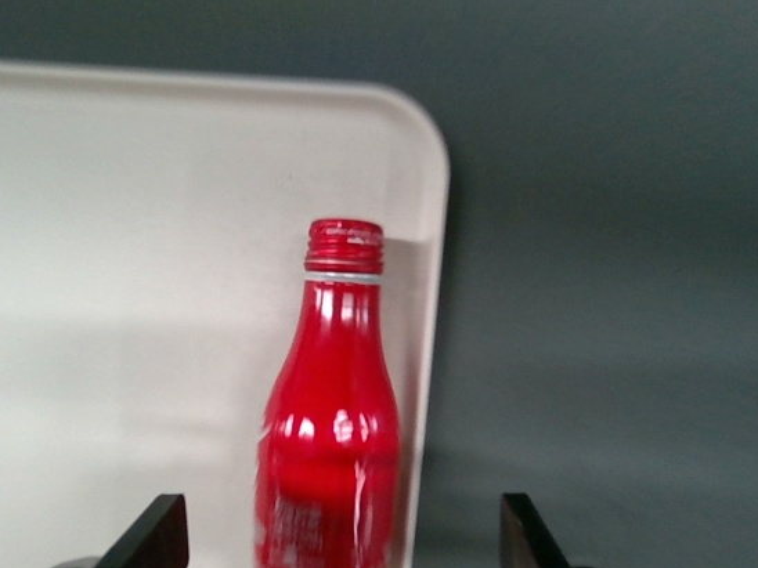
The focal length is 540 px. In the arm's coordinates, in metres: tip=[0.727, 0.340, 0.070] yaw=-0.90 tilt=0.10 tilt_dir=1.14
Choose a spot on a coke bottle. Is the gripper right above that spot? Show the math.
Coke bottle: pixel (327, 507)
Spot straight below the gripper: (352, 457)
Offset right in the image ≈ -0.010 m
Offset up in the image ≈ -0.019 m
Image right, in the arm's axes = (cos(yaw), sin(yaw)) = (cos(-0.90), sin(-0.90)) = (0.622, -0.783)
Image up, in the arm's axes = (-sin(yaw), cos(yaw)) = (0.783, 0.622)
Move = offset right × image right + offset up × image up = -0.010 × (0.622, -0.783) + (-0.019) × (0.783, 0.622) = (-0.021, -0.004) m
Target = tip + move = (0.727, 0.340) + (-0.021, -0.004) = (0.706, 0.336) m
Distance to move = √((-0.021)² + (-0.004)²) = 0.021 m
Lined up (within 0.02 m)? 0.021 ≥ 0.02, so no
